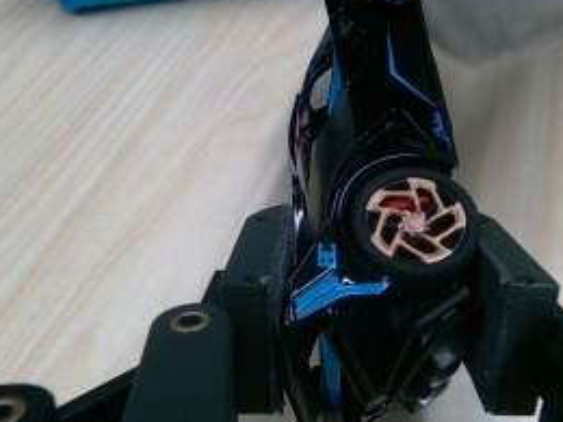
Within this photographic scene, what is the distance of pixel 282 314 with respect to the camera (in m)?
0.081

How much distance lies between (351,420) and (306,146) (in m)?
0.063

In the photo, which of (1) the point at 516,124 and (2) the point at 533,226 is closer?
(2) the point at 533,226

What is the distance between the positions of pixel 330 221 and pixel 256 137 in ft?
0.345

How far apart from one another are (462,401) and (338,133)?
0.078 m

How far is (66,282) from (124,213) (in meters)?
0.030

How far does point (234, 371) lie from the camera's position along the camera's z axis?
66 mm

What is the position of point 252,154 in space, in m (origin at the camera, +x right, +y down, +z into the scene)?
(-0.011, -0.021, 0.179)

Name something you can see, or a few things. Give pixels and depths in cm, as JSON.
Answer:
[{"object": "copper wheel", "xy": [412, 221], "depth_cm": 8.0}, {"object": "toy car", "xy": [375, 156], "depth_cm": 8.8}]

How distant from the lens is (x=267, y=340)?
7.5 centimetres

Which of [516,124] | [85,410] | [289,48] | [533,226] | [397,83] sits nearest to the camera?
[85,410]

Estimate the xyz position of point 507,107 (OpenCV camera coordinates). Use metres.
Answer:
(0.088, -0.041, 0.176)

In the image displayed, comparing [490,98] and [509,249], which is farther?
[490,98]

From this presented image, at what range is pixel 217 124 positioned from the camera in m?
0.191

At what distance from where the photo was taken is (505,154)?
163 mm

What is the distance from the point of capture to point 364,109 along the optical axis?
0.303 feet

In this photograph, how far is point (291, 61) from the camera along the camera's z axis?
0.680 ft

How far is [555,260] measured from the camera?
137mm
